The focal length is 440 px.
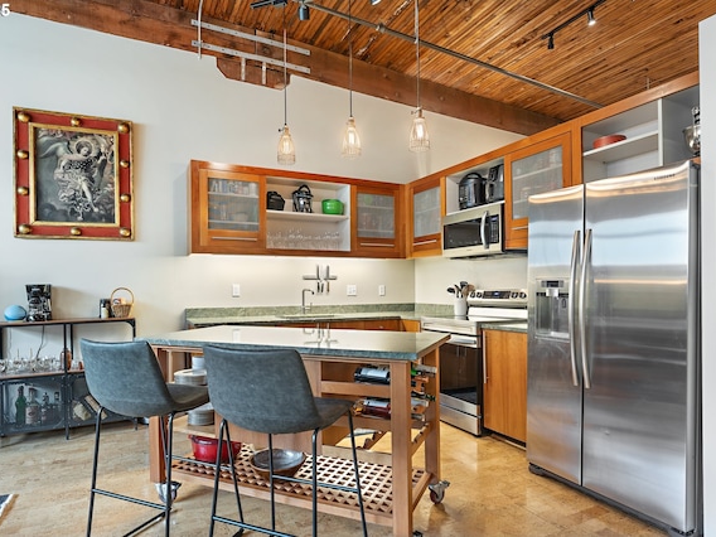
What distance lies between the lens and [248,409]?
5.62 ft

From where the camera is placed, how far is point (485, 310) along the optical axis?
424 centimetres

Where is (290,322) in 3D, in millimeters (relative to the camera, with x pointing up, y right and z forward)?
(-491, -617, 4063)

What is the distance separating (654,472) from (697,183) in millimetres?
1393

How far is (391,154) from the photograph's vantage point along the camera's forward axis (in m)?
5.23

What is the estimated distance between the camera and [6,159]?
11.8ft

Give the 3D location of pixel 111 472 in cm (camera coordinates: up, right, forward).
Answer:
(-130, -158, 284)

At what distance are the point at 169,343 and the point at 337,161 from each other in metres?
3.08

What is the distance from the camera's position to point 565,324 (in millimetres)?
2618

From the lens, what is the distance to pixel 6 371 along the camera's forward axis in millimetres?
3385

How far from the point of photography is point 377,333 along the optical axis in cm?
258

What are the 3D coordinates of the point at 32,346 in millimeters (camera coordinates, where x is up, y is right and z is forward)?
(-641, -2692, 3657)

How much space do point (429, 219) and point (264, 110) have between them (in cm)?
204

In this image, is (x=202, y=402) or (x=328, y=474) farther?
(x=328, y=474)

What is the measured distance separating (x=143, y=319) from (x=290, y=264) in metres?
1.50

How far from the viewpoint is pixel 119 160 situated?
3.95 meters

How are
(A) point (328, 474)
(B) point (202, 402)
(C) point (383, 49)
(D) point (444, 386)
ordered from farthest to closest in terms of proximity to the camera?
1. (C) point (383, 49)
2. (D) point (444, 386)
3. (A) point (328, 474)
4. (B) point (202, 402)

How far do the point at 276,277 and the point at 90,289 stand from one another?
1679mm

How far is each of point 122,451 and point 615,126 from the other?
4156 mm

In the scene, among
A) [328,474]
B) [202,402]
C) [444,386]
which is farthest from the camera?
[444,386]

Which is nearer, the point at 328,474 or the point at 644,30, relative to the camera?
the point at 328,474

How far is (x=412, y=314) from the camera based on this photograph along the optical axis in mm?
4742
